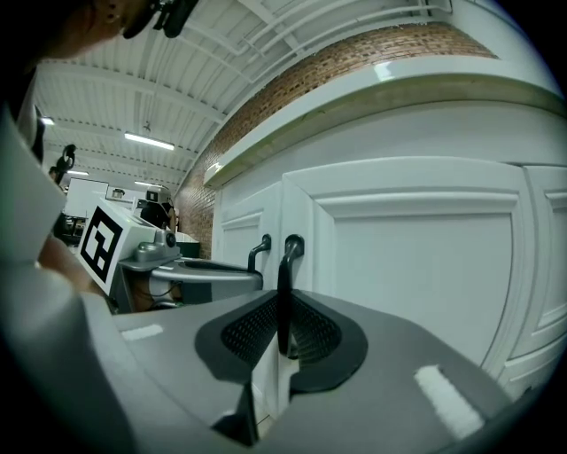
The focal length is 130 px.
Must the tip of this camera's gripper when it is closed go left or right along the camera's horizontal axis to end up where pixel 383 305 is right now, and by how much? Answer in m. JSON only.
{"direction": "right", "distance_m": 0.109}

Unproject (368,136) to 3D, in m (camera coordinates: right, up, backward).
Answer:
(0.102, 0.110, -0.131)

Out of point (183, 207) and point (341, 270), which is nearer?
point (341, 270)

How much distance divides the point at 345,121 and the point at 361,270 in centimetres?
19.4

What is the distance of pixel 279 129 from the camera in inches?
6.99

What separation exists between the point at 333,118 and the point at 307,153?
6.3 cm

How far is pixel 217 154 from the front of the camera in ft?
5.892

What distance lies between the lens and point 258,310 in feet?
0.262

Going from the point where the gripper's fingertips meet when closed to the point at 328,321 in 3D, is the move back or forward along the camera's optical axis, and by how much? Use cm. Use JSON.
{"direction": "back", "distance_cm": 4.2}

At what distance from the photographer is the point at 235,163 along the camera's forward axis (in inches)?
10.58

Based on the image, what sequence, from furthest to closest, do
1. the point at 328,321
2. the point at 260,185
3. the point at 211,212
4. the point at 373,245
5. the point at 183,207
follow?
the point at 183,207 > the point at 211,212 > the point at 260,185 > the point at 373,245 > the point at 328,321

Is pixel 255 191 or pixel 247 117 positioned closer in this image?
pixel 255 191

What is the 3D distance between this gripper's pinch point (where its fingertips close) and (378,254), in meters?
0.107

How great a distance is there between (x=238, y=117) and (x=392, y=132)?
2131 mm

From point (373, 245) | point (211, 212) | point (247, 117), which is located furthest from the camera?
point (211, 212)

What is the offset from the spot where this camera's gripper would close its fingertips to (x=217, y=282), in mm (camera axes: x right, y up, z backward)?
(-53, 3, -1)

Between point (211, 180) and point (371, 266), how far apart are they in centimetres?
41.4

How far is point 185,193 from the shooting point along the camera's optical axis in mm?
3185

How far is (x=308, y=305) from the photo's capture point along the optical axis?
3.25 inches

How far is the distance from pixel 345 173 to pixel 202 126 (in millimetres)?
3543

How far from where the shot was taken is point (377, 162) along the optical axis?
12.4cm

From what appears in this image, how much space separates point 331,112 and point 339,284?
8.54 inches

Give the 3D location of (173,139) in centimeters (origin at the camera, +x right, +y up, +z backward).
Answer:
(-284.6, 220.4, -245.9)

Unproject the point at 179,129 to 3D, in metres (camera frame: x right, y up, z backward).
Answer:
(-2.429, 2.237, -2.194)

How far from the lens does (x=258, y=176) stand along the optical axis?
0.261m

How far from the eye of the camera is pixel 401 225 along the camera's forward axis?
10.8 centimetres

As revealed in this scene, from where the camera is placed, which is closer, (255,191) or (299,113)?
(299,113)
